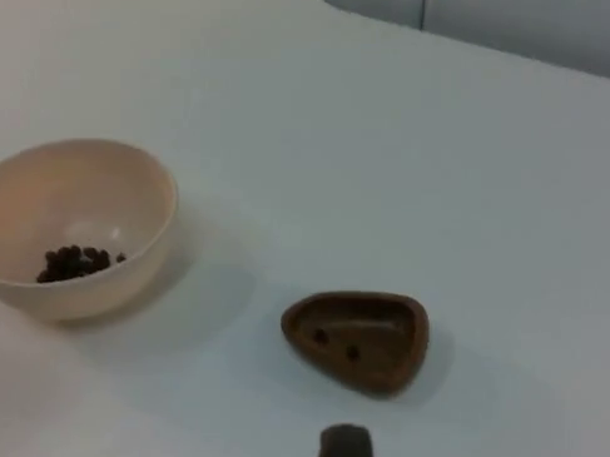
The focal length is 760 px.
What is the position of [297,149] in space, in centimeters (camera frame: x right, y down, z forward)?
(-0.6, -6.7, 65.3)

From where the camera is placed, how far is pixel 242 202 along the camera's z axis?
603 millimetres

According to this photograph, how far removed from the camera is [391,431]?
446 mm

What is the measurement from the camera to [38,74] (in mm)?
744

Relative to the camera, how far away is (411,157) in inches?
25.33

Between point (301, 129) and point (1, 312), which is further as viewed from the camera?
point (301, 129)

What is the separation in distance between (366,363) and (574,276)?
0.171 meters

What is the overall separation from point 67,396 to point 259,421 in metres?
0.122

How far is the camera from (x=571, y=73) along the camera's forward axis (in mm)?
735

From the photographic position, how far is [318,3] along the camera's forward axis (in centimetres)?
84.8

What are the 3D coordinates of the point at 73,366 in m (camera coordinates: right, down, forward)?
(-0.149, 0.089, 0.486)

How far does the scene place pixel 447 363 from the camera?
48.2cm

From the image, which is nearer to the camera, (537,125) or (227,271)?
(227,271)

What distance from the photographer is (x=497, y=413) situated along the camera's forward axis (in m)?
0.454

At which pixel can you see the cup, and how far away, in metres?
[382, 324], 0.494 metres

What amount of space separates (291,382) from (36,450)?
0.507 ft

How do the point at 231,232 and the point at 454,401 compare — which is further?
the point at 231,232

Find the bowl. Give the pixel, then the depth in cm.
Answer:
[50,193], 55.7 cm

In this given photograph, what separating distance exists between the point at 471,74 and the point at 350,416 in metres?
0.404
